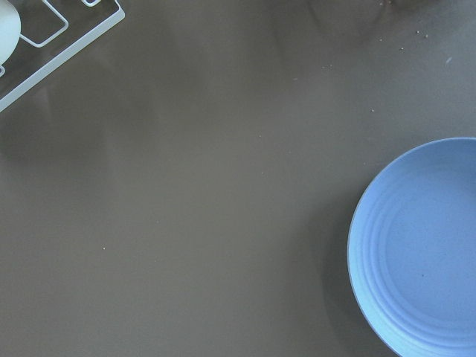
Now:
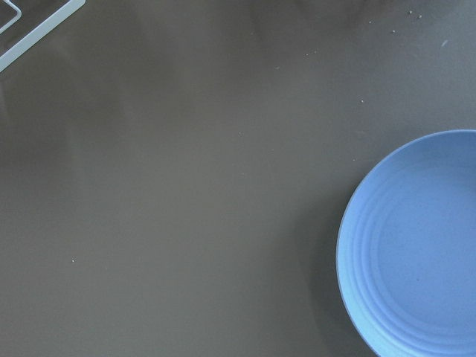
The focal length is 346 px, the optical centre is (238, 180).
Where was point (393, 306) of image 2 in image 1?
[399, 300]
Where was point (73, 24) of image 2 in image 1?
[113, 35]
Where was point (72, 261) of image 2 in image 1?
[103, 249]
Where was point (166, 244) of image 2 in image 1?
[190, 235]
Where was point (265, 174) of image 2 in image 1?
[283, 174]
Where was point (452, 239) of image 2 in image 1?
[455, 238]
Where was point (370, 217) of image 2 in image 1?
[378, 216]
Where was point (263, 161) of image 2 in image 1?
[281, 162]
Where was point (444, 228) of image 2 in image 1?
[447, 228]
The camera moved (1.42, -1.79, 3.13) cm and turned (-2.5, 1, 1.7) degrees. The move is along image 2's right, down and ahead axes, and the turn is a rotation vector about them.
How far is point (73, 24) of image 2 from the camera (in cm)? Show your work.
Same point in image 1: (113, 35)
Lens distortion: small
With the camera's turn undone = (113, 35) rotated by (2.5, -1, -1.7) degrees = (99, 20)
Disparity in x = 99 - 73 = 26 px
Pixels from centre = 99 - 238 = -139 px
Depth = (focal length · move right - pixels from centre · move ahead) / disparity = (346 · 1.42 - (-139) · 3.13) / 26 = (491.32 - (-435.07)) / 26 = 926.39 / 26 = 35.6 cm
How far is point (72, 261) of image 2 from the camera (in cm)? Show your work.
Same point in image 1: (103, 249)
Lens distortion: small
With the camera's turn undone = (103, 249) rotated by (2.5, -1, -1.7) degrees = (99, 238)
Disparity in x = 99 - 72 = 27 px
Pixels from centre = 99 - 238 = -139 px
Depth = (focal length · move right - pixels from centre · move ahead) / disparity = (346 · 1.42 - (-139) · 3.13) / 27 = (491.32 - (-435.07)) / 27 = 926.39 / 27 = 34.3 cm
